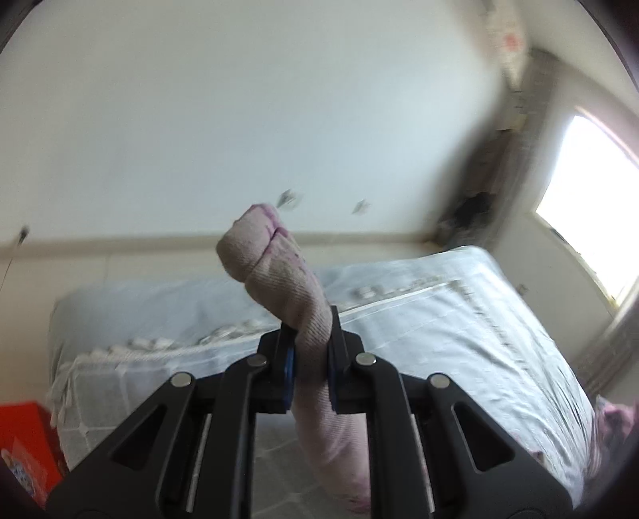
Report the depth value at the surface at 340,231. Roughly is fine.
1460 mm

Estimate the distance from the camera to the surface at 269,148. Roughly is fine.
892 mm

Find which of the surface at 478,124 and the surface at 215,310 lies farther from the camera.
The surface at 478,124

Who's farther from the camera here, the surface at 440,210 or the surface at 154,323?
The surface at 440,210

What's the range from the camera to the surface at 203,383? Roughly is fine.
68 mm

